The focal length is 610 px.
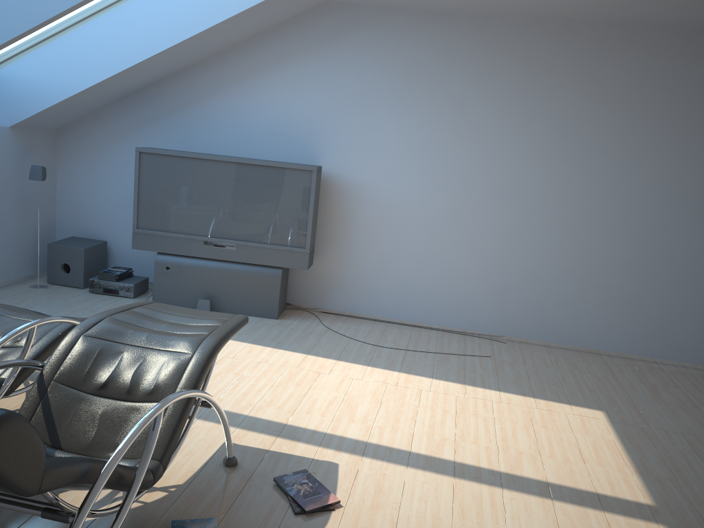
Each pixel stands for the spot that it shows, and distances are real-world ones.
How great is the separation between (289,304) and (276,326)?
26.5 inches

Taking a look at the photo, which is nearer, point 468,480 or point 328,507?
point 328,507

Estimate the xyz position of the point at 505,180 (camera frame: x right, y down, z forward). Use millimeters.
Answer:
(1405, -764, 5576)

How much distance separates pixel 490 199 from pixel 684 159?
1.67 m

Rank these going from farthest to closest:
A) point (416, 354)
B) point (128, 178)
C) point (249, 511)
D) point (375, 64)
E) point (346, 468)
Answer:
point (128, 178) → point (375, 64) → point (416, 354) → point (346, 468) → point (249, 511)

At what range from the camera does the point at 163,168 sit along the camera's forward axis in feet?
18.4

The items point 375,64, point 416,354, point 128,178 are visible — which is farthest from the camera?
point 128,178

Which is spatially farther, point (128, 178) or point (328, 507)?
point (128, 178)

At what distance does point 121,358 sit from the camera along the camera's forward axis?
2762 millimetres

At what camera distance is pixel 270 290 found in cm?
567

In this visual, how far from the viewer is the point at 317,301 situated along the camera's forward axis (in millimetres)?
6100

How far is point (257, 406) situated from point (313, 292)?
2.35m

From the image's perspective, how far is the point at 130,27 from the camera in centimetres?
526

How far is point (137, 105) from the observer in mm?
6089

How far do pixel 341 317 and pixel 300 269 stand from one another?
712mm

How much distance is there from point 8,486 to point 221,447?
185 cm

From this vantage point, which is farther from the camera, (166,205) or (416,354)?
(166,205)

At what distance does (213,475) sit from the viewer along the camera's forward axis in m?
3.01

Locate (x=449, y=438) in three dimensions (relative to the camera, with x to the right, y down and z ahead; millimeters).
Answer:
(586, 1051, 3675)

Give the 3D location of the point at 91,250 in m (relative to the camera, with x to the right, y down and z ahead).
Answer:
(-2.60, -0.13, 6.06)

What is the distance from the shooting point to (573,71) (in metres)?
5.32

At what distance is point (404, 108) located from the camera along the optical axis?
18.5 ft

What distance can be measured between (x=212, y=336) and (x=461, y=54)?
3.77 meters
